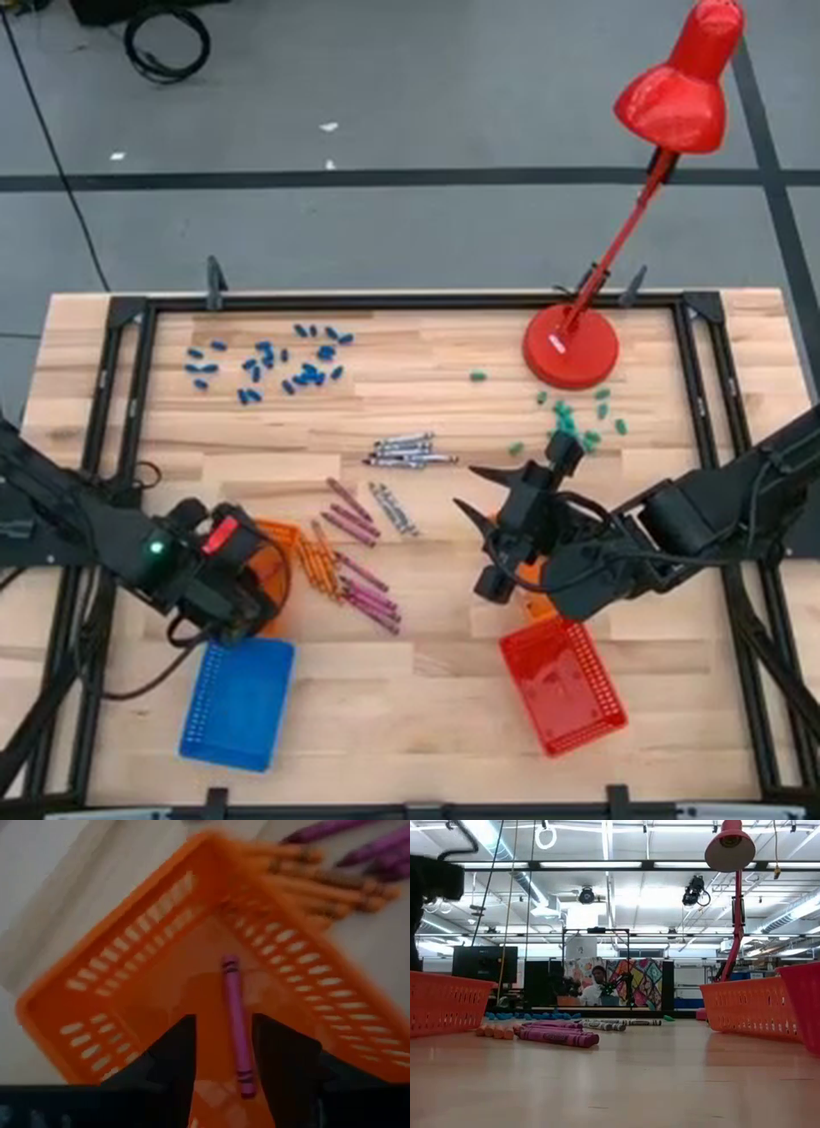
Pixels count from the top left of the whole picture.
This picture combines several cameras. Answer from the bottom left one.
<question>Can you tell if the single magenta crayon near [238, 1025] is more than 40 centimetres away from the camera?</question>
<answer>no</answer>
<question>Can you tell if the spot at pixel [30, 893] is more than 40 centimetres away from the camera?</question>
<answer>no</answer>
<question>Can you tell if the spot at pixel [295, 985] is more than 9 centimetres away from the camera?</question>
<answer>yes</answer>
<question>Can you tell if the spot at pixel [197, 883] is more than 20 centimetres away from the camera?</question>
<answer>no</answer>
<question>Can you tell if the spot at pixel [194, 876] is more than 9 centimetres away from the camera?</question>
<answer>yes</answer>
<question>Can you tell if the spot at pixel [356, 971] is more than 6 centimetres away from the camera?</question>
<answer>yes</answer>
